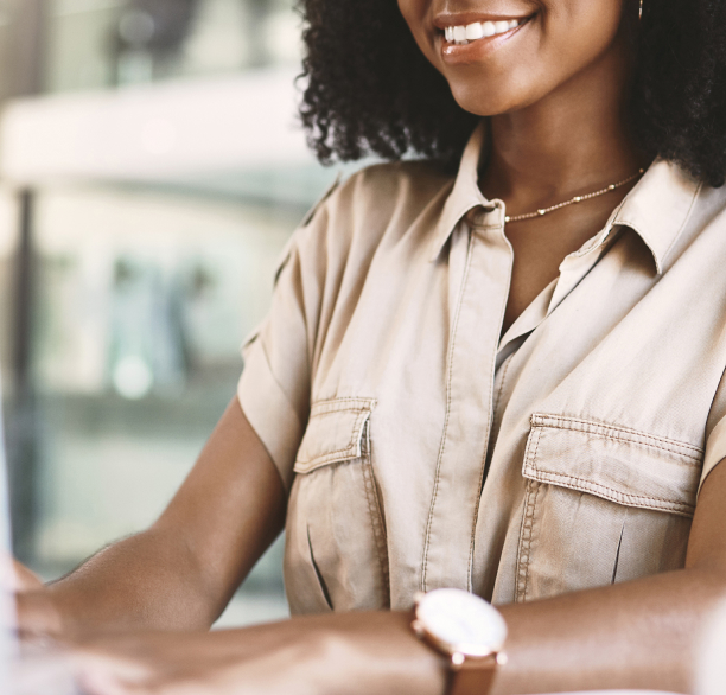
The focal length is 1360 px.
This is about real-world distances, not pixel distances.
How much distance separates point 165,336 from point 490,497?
208 cm

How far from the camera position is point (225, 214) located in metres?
3.20

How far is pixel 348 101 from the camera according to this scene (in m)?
1.71

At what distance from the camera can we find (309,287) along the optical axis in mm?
1529

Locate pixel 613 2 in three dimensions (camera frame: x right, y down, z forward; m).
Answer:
(0.27, -0.37, 1.42)

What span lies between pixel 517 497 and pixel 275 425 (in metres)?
0.31

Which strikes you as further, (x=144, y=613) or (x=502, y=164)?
(x=502, y=164)

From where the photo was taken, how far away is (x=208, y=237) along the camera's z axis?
3.22 m

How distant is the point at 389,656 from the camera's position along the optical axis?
2.82 feet

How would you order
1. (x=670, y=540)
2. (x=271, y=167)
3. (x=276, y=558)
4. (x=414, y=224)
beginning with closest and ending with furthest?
(x=670, y=540)
(x=414, y=224)
(x=276, y=558)
(x=271, y=167)

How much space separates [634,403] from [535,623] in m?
0.35

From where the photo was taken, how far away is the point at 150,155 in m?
3.32

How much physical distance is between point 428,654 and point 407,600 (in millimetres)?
428

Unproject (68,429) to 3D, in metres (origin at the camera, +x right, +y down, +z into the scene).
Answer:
(-0.73, 0.20, 3.40)

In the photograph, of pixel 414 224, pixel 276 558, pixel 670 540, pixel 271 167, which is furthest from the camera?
pixel 271 167

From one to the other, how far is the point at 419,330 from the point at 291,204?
179 centimetres

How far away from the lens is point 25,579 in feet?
3.53

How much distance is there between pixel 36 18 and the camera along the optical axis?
11.3 ft

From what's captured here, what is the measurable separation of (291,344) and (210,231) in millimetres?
1748

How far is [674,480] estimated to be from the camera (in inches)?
47.6

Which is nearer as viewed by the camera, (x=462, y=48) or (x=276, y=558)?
(x=462, y=48)

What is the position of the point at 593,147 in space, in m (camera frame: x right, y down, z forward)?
(0.25, -0.22, 1.46)

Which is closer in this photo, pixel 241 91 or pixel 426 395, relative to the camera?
pixel 426 395
